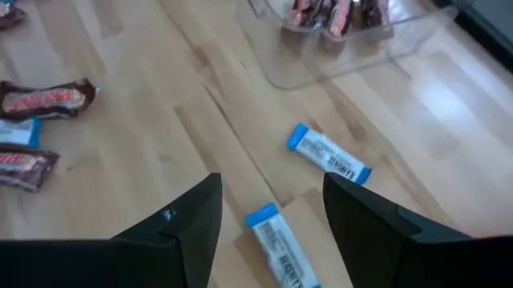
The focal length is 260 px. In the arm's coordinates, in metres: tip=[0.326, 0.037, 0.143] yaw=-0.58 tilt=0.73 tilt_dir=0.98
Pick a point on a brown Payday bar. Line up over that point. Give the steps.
Brown Payday bar: at (26, 165)
Spot straight below the gripper: (264, 218)
Offset right in the image ≈ -0.220 m
Offset up in the image ≈ 0.044 m
Image right, in the arm's axes = (cos(yaw), sin(yaw)) = (cos(-0.58), sin(-0.58)) = (0.836, -0.548)
Image up, in the arm's axes = (-sin(yaw), cos(yaw)) = (0.548, 0.836)
Move = offset right × image right + offset up × image up = -0.220 × (0.836, -0.548) + 0.044 × (0.548, 0.836) = (-0.160, 0.157) m
Goal = tip + move = (0.326, 0.037) + (-0.160, 0.157) = (0.166, 0.194) m
Distance to move = √((-0.160)² + 0.157²) = 0.224 m
Lined up before the move (within 0.02 m)? 0.224 ≥ 0.02, so no
